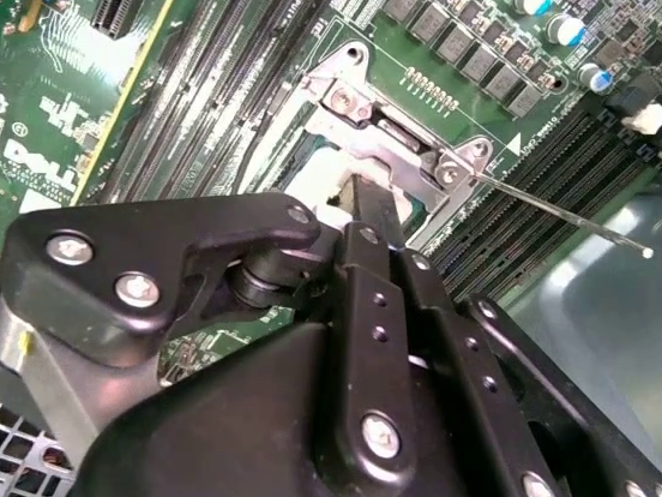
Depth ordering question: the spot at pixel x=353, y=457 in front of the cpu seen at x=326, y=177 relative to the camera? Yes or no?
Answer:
yes
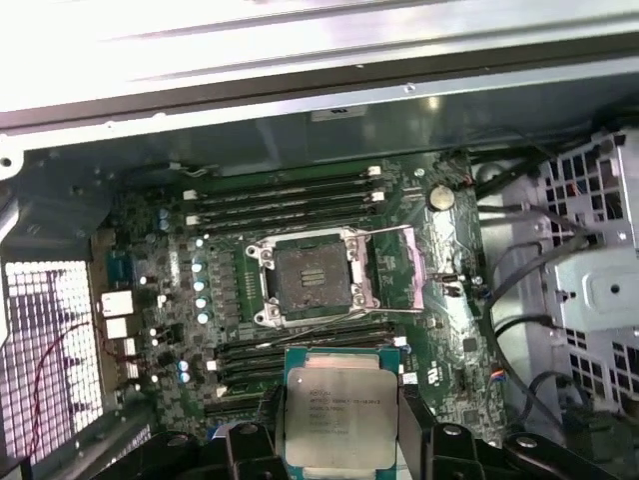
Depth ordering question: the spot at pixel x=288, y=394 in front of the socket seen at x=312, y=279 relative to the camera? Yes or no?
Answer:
yes
